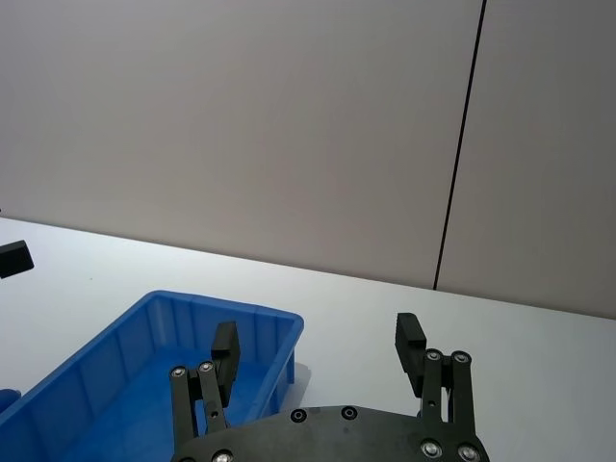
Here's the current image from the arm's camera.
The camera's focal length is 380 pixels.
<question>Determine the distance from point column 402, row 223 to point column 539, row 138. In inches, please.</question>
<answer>My estimate is 7.9 in.</answer>
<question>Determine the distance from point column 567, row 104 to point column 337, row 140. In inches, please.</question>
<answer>My estimate is 11.0 in.</answer>
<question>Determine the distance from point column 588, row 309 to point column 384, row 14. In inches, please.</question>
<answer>My estimate is 18.9 in.</answer>
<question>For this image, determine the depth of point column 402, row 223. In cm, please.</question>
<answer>Depth: 55.4 cm.</answer>
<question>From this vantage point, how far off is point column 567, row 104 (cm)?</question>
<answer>43.8 cm from the camera.</answer>
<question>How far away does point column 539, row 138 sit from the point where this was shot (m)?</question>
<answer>Somewhere near 0.460 m.</answer>
